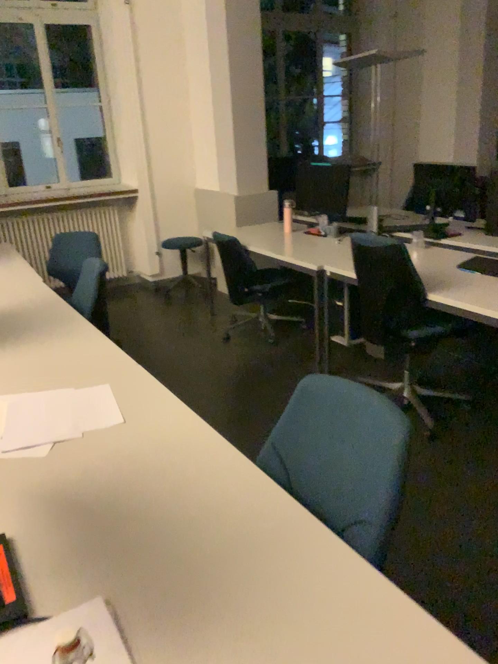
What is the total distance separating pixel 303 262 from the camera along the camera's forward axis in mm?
3412

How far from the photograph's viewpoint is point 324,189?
13.7ft

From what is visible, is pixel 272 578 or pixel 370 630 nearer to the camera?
pixel 370 630

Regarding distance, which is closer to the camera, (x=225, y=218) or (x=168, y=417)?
(x=168, y=417)

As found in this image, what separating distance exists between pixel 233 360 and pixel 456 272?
1.59m

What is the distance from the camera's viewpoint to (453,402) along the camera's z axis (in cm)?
304

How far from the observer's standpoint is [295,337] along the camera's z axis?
4.22m

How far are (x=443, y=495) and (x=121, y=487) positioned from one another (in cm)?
156

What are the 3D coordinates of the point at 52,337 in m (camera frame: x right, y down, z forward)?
(-0.82, 0.05, 2.33)

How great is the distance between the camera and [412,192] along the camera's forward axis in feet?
13.1

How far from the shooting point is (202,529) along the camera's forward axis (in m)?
1.15

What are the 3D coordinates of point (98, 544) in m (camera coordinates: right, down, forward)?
(-0.30, 0.44, 1.12)

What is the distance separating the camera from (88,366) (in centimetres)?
200

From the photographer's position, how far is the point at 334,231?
4.37 metres

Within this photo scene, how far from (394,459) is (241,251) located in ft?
10.7

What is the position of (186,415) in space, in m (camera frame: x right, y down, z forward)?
(-0.18, 0.26, 1.61)

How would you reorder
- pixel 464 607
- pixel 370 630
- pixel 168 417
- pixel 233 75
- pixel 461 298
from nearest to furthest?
1. pixel 370 630
2. pixel 168 417
3. pixel 464 607
4. pixel 461 298
5. pixel 233 75

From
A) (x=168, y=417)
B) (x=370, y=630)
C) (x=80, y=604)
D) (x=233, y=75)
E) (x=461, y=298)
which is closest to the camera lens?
(x=370, y=630)

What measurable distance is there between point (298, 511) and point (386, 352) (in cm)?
190

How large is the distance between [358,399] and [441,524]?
1.23 meters

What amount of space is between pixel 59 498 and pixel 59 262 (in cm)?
331

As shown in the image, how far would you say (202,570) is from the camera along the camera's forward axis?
104cm

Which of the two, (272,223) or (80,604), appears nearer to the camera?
(80,604)
